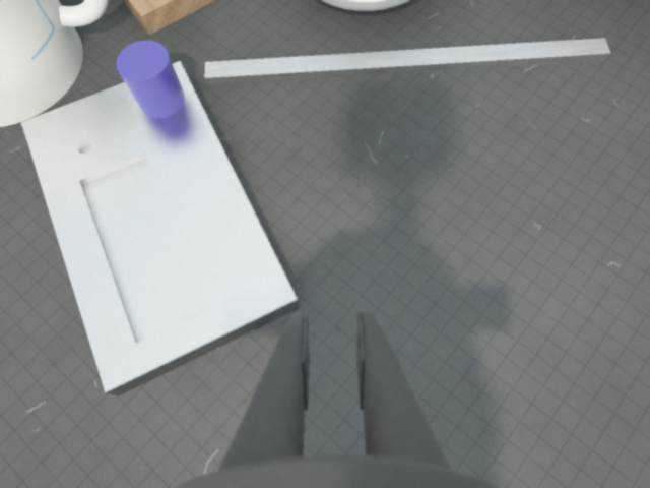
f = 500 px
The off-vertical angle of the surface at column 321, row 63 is 90 degrees.
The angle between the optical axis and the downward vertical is 23 degrees.
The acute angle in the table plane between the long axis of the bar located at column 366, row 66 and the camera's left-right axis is 3 degrees.
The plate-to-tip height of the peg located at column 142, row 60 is 1.1 inches.
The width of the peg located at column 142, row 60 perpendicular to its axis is 1.0 inches.
